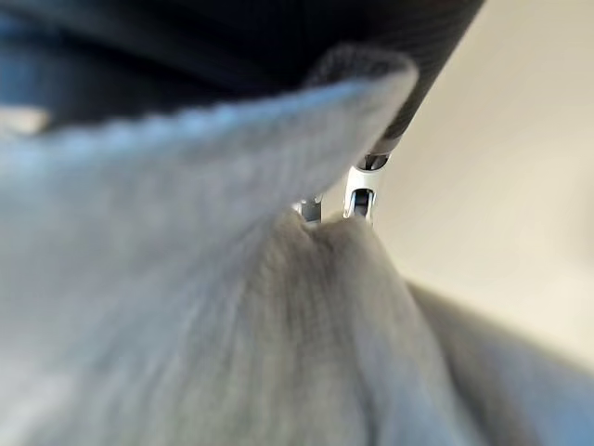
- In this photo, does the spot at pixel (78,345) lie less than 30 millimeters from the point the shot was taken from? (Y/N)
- N
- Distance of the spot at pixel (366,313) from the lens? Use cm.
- ~6.8 centimeters
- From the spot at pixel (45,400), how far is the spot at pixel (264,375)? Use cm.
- ~3.6 centimeters
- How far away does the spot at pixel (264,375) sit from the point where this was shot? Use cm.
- ~5.8 centimeters
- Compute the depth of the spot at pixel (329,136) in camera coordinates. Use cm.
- ~6.9 centimeters
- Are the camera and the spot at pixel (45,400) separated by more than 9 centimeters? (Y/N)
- N
